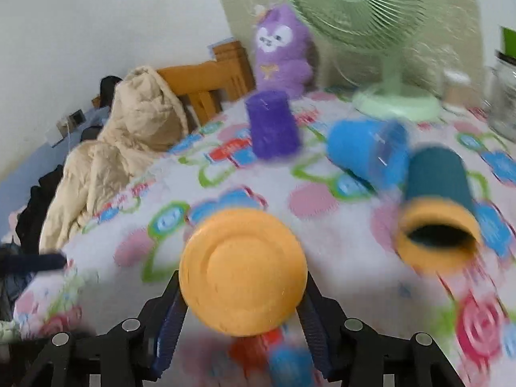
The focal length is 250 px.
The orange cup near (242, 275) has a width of 5 centimeters.
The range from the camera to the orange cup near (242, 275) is 10 centimeters.
